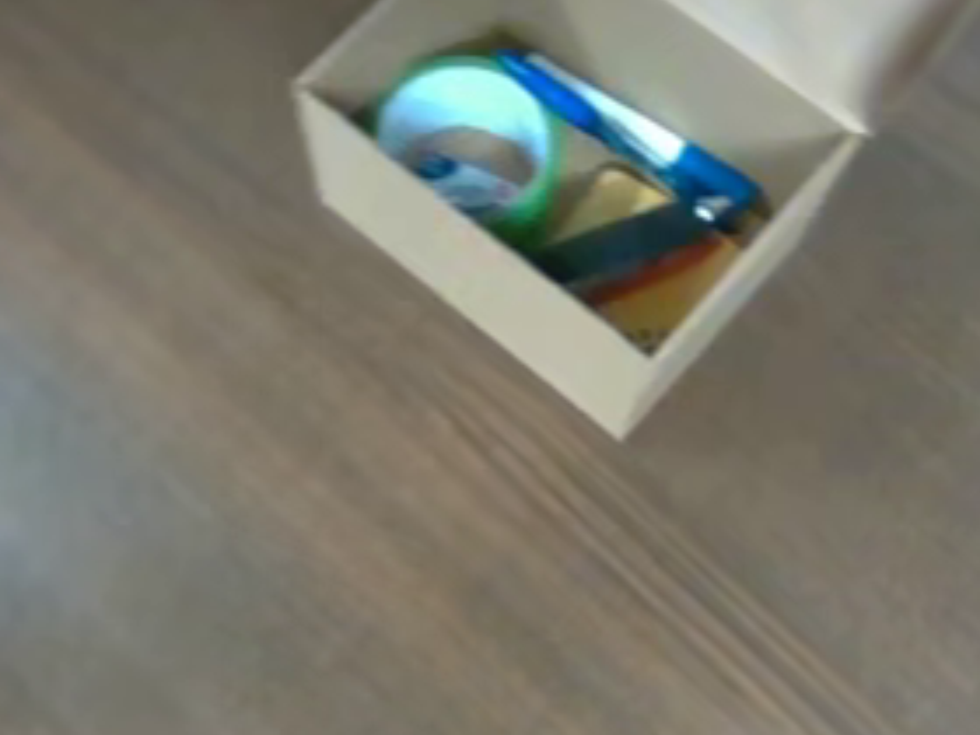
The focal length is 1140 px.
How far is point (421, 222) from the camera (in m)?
0.493
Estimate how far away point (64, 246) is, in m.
0.567
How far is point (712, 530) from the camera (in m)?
0.521
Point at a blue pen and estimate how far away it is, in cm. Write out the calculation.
Pixel: (701, 180)
Edges: (505, 50), (744, 209)
Size in pixels = √((744 - 505)² + (209 - 50)²) = 287 px
True size ≈ 13.2 cm
Depth = focal length × true size / size in pixels = 1140 × 13.2 / 287 = 52.4 cm
